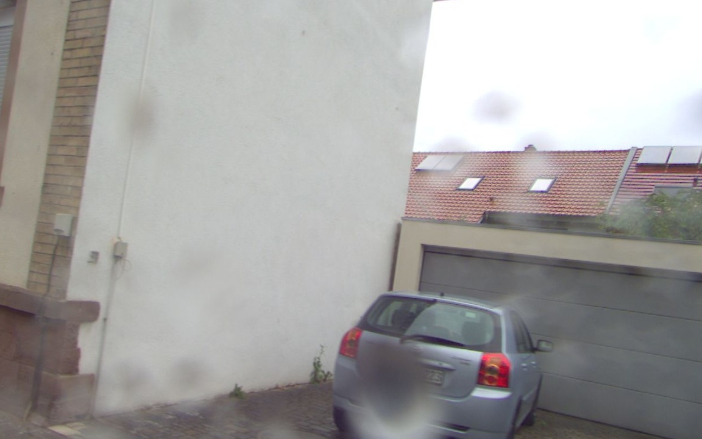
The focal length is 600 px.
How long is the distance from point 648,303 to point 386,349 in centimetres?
510

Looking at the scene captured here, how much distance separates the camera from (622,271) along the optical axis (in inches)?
354

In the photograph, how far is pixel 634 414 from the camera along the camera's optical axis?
8.61m

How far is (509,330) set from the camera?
5227 millimetres

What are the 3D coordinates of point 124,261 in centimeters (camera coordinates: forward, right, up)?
(505, -198, -35)

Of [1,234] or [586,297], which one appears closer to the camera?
[1,234]

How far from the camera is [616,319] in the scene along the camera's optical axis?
892cm

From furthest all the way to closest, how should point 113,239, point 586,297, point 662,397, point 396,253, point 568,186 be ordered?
point 568,186 > point 396,253 > point 586,297 > point 662,397 > point 113,239

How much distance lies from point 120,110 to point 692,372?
7.90 meters

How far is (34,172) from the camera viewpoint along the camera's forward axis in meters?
5.03

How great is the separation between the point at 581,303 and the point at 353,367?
4.99 meters

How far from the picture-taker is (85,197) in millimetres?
4670

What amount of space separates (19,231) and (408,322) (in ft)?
11.5

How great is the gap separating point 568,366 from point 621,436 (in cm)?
115

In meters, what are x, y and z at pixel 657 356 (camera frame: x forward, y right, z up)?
(8.62, 4.18, -1.84)

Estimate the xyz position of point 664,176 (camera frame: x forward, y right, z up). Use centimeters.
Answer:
(2972, 1442, 182)

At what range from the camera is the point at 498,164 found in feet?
115

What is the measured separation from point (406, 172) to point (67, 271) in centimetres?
697

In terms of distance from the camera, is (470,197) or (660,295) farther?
(470,197)

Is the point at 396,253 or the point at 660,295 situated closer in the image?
the point at 660,295

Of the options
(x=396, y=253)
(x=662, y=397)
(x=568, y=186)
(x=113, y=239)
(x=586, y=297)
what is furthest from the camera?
(x=568, y=186)

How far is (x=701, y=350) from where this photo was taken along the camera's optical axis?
8429 millimetres

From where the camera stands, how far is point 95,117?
15.5 ft
